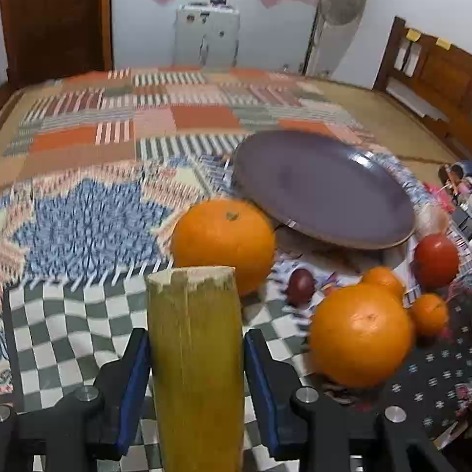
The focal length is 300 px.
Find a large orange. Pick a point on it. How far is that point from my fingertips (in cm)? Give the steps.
Where the fingertips would meet: pixel (199, 339), depth ≈ 13.1 cm
Large orange: pixel (218, 231), depth ≈ 17.1 cm
Forward = object depth - fingertip depth = 17.1 - 13.1 = 4.0 cm
Right of the fingertips ≈ 1.1 cm
Down from the fingertips ≈ -5.2 cm
Total distance = √(forward² + right² + down²) = √(4.0² + 1.1² + (-5.2)²) = 6.7 cm
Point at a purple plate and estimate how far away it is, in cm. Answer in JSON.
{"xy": [321, 185], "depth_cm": 28.4}
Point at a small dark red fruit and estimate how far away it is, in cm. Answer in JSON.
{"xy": [300, 289], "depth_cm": 19.7}
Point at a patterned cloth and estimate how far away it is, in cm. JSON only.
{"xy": [9, 302], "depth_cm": 17.9}
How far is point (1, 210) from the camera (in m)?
0.256
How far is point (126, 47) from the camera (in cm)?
159.5
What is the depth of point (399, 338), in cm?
13.4
